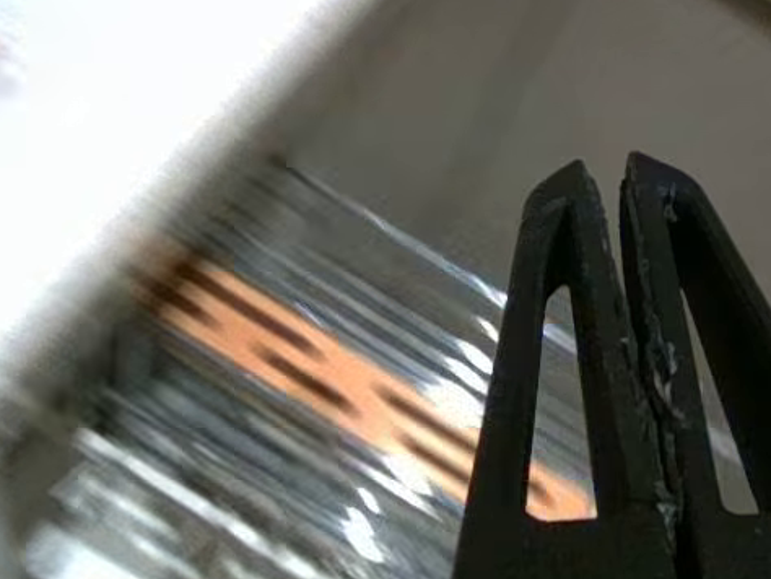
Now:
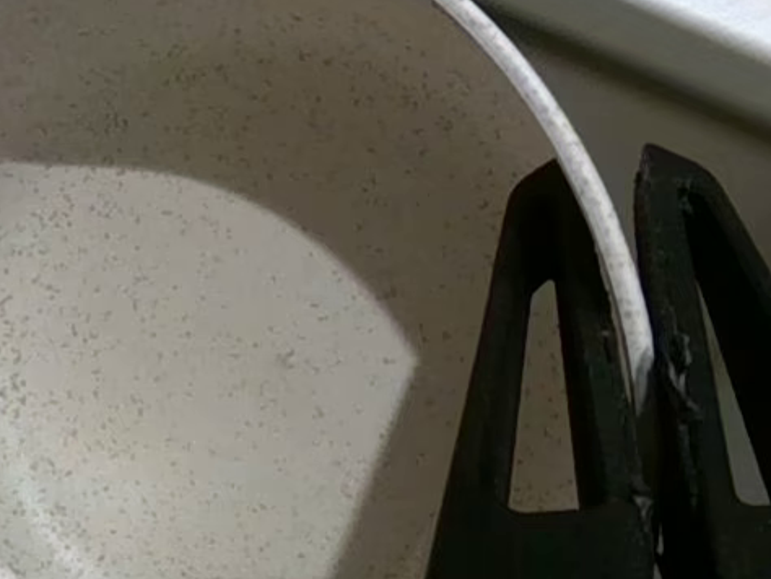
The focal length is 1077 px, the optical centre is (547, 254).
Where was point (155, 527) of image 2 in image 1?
out of view
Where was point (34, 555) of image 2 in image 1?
out of view
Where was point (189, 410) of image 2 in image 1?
out of view
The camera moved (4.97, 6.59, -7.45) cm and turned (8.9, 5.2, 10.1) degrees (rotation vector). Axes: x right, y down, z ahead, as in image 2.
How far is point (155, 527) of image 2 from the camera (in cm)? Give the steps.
Match in image 1: out of view, so can't triangulate
Depth by eye ≈ 18.2 cm
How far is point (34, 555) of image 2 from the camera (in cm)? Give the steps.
Match in image 1: out of view, so can't triangulate
Depth by eye ≈ 17.8 cm
